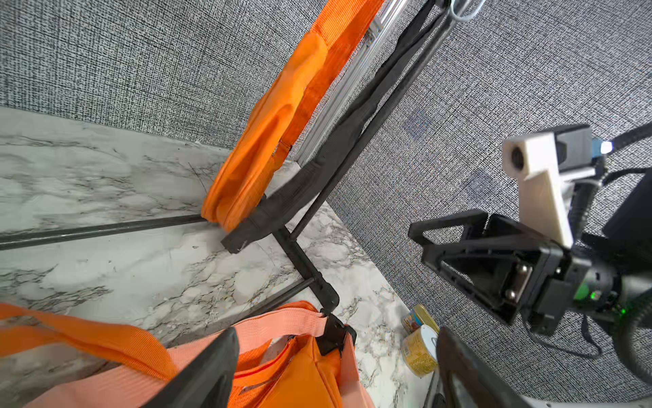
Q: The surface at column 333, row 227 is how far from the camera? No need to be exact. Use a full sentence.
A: The estimated depth of the surface at column 333, row 227 from the camera is 66cm.
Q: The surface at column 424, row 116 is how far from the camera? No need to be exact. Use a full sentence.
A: The estimated depth of the surface at column 424, row 116 from the camera is 64cm.
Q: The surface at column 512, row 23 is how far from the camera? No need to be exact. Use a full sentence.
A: The estimated depth of the surface at column 512, row 23 from the camera is 53cm.
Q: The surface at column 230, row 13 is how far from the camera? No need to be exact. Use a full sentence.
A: The estimated depth of the surface at column 230, row 13 from the camera is 44cm.
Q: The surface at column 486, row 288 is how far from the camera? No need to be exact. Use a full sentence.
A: The estimated depth of the surface at column 486, row 288 from the camera is 19cm.
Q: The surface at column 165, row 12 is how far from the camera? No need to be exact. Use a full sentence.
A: The estimated depth of the surface at column 165, row 12 from the camera is 39cm.
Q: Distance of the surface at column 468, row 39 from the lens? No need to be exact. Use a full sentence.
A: From the look of it, the surface at column 468, row 39 is 58cm from the camera.
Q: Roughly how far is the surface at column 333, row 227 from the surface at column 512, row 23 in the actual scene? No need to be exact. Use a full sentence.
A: The vector from the surface at column 333, row 227 to the surface at column 512, row 23 has a length of 63cm.
